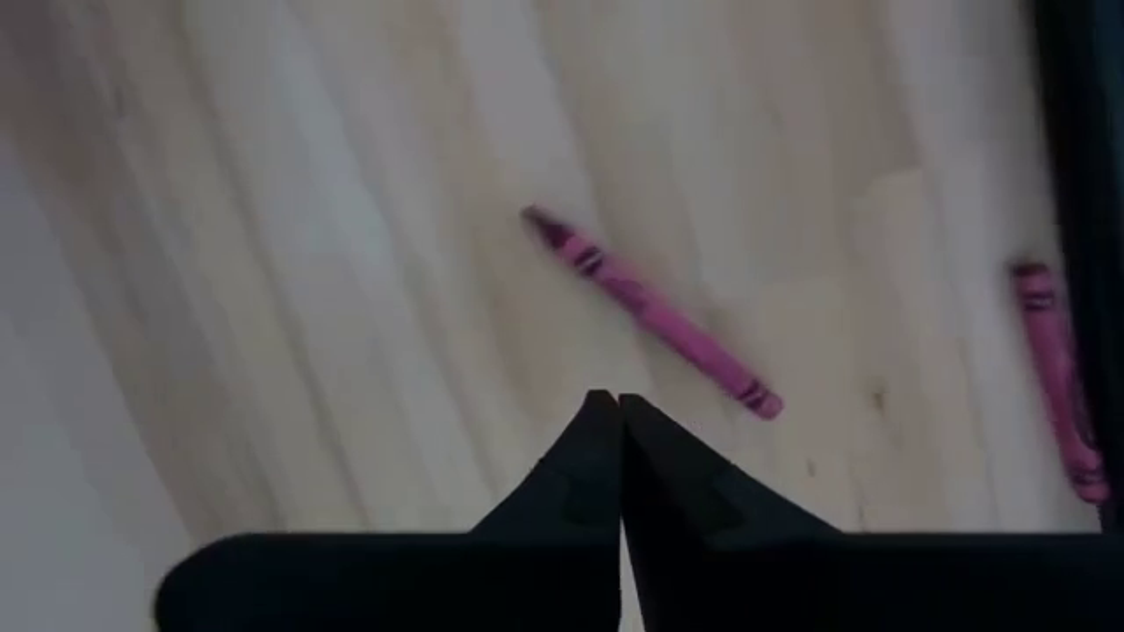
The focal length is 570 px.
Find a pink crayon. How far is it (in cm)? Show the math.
Pixel: (654, 313)
Endpoints: (529, 208), (779, 414)
Apparent size = √((779 - 529)² + (414 - 208)²) = 324 px
True size ≈ 9.7 cm
Depth = focal length · true size / apparent size = 570 · 9.7 / 324 = 17.1 cm
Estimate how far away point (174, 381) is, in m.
0.163
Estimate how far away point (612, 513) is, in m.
0.063
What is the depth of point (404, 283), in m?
0.162
